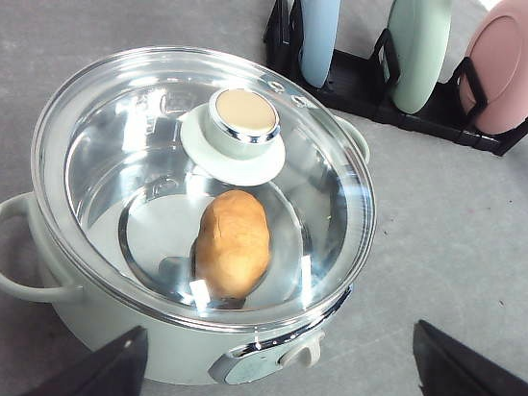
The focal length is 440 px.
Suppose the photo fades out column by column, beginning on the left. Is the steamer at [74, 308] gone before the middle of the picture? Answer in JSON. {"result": "yes"}
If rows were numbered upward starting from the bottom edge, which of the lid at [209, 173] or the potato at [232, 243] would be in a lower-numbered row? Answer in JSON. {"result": "the potato"}
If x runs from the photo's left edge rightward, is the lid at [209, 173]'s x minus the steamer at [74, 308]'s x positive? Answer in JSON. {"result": "yes"}
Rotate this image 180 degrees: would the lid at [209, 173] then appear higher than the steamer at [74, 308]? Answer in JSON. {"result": "no"}
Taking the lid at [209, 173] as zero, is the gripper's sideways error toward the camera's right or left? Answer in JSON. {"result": "right"}
